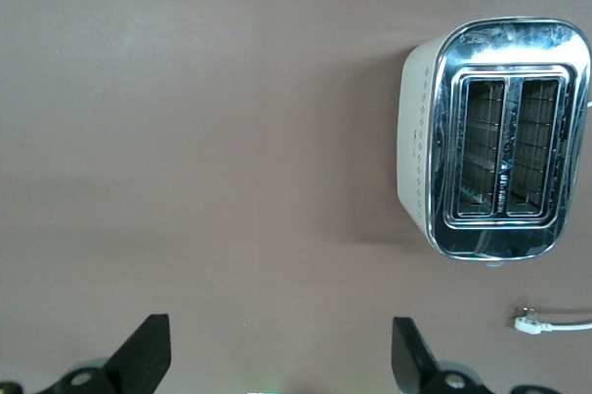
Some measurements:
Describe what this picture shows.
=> A toaster with a shiny metal top sits on a plain surface near a cable plug, with two dark gripper fingers at the bottom edge.
Left or right of the gripper: the toaster @ (x=502, y=147)? Tell me briefly.
=> Pretty sure it's right.
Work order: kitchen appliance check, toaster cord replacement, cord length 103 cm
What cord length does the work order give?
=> 103 cm
how far ahead along the gripper direction is the toaster @ (x=502, y=147)
[inches] Tell me briefly.
=> 9.1 in more.
vertical distance from gripper axis to the toaster @ (x=502, y=147) (tool frame) (inches)? Tell me briefly.
=> You need 2.9 in up.
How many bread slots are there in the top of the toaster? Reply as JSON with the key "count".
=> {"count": 2}
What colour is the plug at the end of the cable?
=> White
